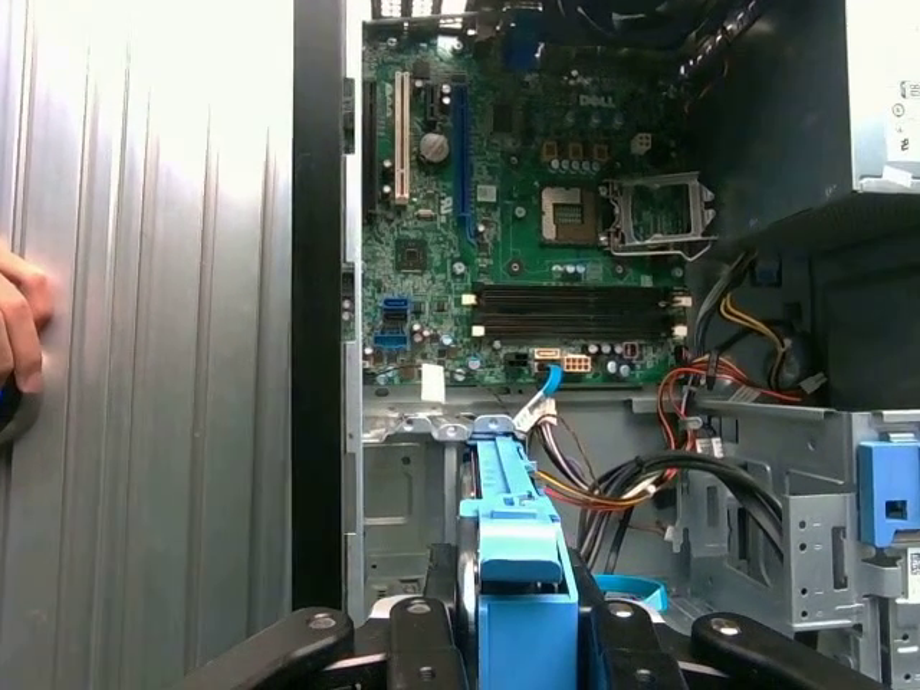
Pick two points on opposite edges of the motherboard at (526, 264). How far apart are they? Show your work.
Actual span ≈ 21.8 cm
Opposite edges: (526, 382), (528, 72)
Apparent span = √((528 - 526)² + (382 - 72)²) = 310 px
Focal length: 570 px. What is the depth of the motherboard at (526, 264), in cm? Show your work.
Depth = focal length · actual span / apparent span = 570 · 21.8 / 310 = 40.1 cm
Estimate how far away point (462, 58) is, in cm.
39.4
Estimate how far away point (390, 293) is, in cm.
37.9
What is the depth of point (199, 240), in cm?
38.4
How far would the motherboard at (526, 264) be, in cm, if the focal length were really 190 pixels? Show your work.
Depth = focal length · actual span / apparent span = 190 · 21.8 / 310 = 13.4 cm
